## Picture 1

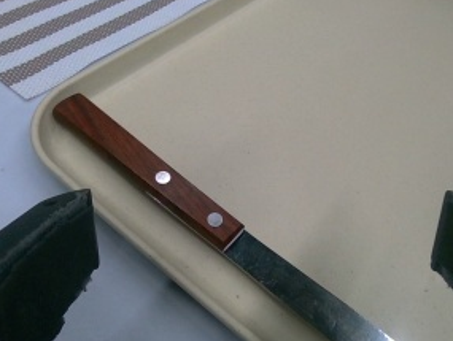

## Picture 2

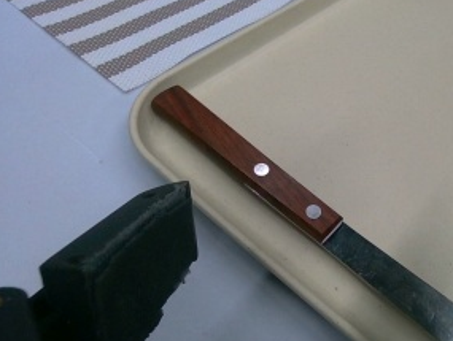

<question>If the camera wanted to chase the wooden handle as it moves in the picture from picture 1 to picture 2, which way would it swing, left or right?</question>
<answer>right</answer>
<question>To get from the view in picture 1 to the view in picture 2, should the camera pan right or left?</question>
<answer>left</answer>
